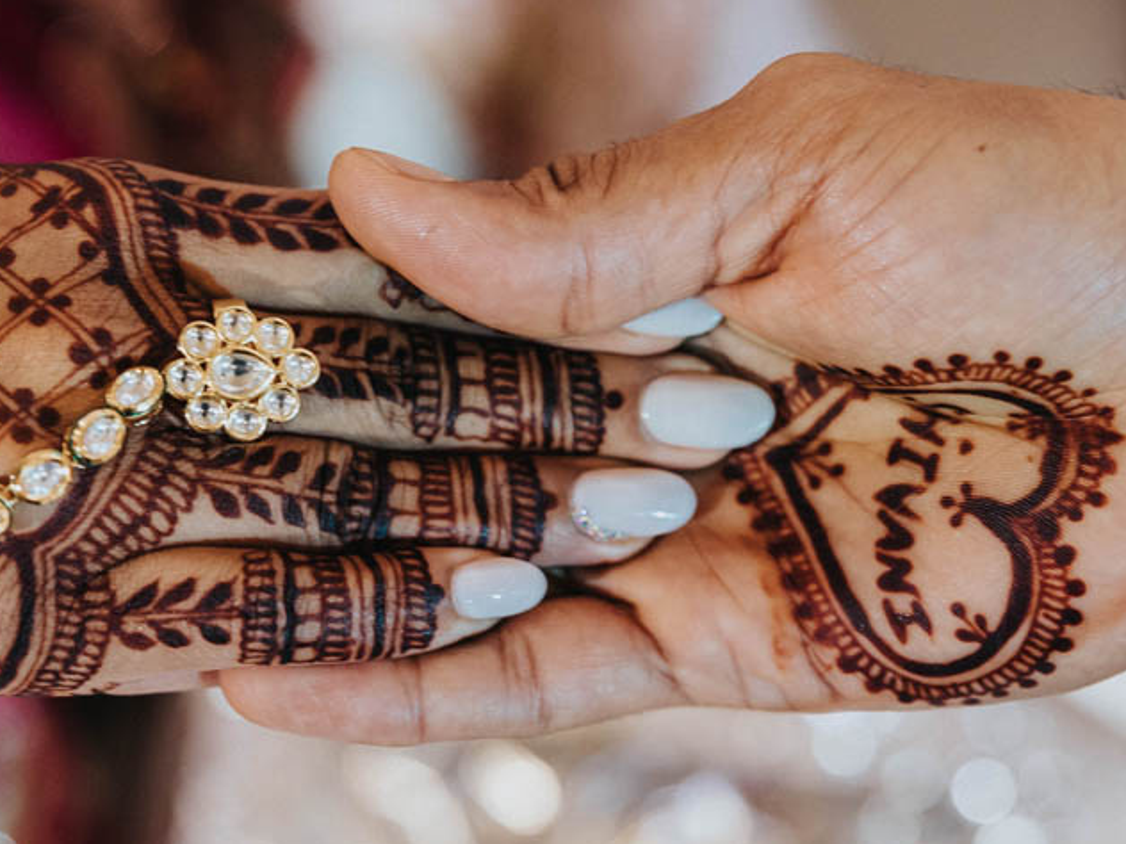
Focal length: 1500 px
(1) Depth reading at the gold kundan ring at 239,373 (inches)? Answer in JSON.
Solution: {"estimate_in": 9.1}
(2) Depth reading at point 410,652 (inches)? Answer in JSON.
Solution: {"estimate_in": 9.5}
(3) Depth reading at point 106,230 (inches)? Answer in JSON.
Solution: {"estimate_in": 9.5}
